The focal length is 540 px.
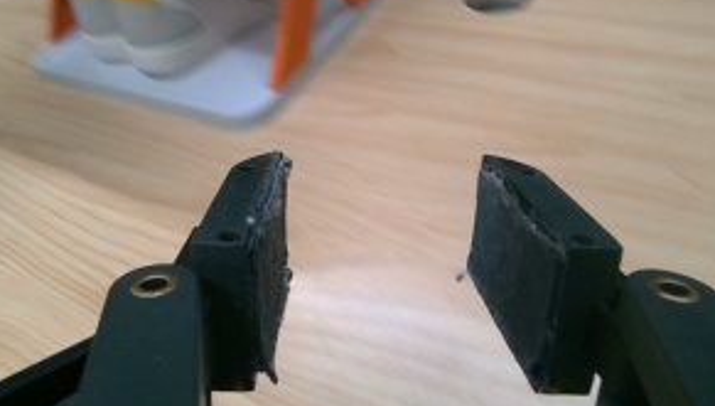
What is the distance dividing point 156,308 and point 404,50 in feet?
1.073

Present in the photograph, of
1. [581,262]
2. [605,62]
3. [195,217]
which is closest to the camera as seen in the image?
[581,262]

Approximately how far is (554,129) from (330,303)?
0.511 ft

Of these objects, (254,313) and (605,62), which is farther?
(605,62)

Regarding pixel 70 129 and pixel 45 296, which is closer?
pixel 45 296

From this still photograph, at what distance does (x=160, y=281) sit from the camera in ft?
0.232

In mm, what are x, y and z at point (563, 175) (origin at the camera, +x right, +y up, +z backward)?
(103, 14, -270)

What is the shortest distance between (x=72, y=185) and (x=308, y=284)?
17.4 cm

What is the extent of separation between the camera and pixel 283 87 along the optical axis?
1.114 feet

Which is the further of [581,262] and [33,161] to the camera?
[33,161]

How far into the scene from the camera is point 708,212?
24.4cm

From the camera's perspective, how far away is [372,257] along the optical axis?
25.3cm

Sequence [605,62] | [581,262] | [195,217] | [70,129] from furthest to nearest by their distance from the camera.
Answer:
[70,129] > [605,62] > [195,217] > [581,262]

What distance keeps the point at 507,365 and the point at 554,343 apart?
0.141m

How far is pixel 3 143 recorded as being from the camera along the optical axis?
1.179 ft

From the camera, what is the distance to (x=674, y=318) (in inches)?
2.55

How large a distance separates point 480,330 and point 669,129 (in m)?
0.156

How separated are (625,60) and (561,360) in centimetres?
29.8

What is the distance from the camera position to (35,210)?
310 millimetres

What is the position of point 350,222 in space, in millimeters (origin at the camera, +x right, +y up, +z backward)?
(-4, -10, -269)

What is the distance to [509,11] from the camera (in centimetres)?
37.9

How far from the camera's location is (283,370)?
0.727 feet

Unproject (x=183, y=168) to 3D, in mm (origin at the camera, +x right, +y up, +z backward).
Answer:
(-104, 21, -315)
